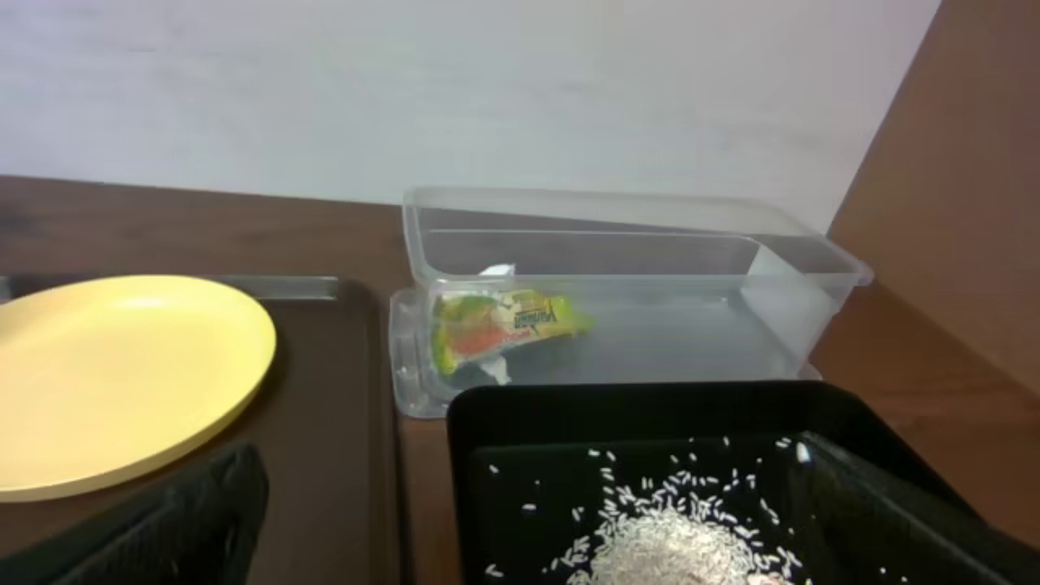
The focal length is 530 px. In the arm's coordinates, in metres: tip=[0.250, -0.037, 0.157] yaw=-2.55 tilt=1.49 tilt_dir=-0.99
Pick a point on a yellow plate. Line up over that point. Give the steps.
Yellow plate: pixel (138, 351)
Spot straight below the gripper: below the image
Offset right in the image ~ -0.229 m
Offset up in the image ~ 0.207 m
Image right, in the arm's axes = (cos(yaw), sin(yaw)) = (cos(-2.55), sin(-2.55)) = (-0.830, -0.558)
Image up, in the arm's axes = (-sin(yaw), cos(yaw)) = (0.558, -0.830)
Move = offset right * image right + offset up * image up = -0.229 * (-0.830, -0.558) + 0.207 * (0.558, -0.830) = (0.306, -0.044) m
Target = tip + move = (0.250, -0.037) + (0.306, -0.044) = (0.556, -0.081) m
Length of the move = sqrt(0.306**2 + (-0.044)**2) = 0.309 m
Already lined up (within 0.02 m)? 0.309 >= 0.02, so no
